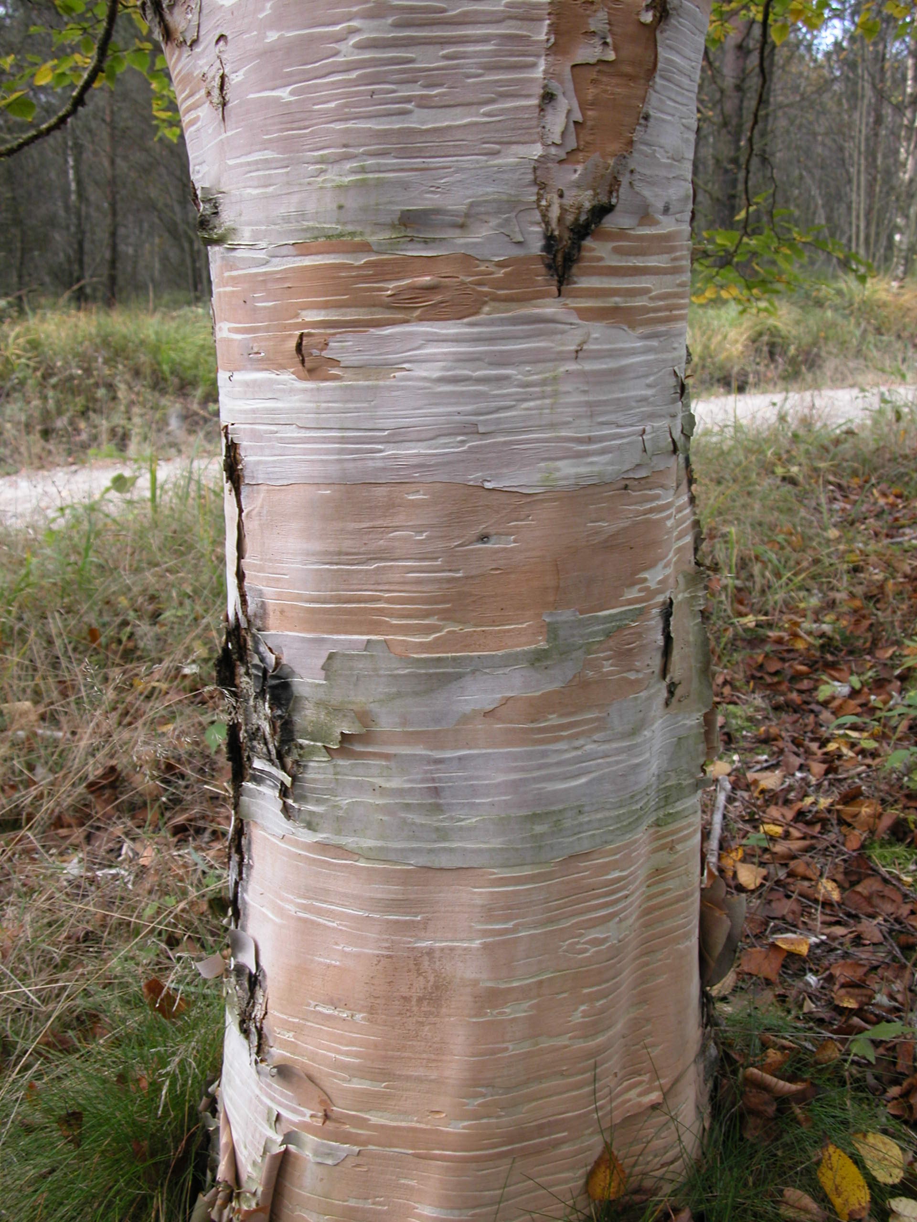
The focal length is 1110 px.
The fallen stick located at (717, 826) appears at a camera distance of 1412mm.
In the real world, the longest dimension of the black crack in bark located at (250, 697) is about 355mm.
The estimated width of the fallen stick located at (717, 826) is 14mm.
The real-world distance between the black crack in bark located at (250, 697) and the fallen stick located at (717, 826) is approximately 807mm.
